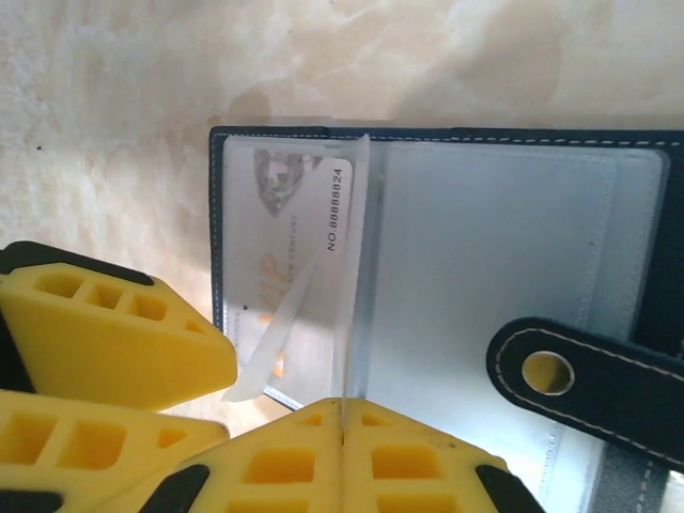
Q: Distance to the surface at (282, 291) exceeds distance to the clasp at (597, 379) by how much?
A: The surface at (282, 291) is farther by 71 millimeters.
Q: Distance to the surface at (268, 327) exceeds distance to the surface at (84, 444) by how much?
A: The surface at (268, 327) is farther by 71 millimeters.
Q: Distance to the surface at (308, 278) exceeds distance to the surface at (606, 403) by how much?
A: The surface at (308, 278) is farther by 63 millimeters.
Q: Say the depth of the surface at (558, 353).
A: Approximately 84 millimeters.
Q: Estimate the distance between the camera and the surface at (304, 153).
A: About 138 millimeters from the camera.
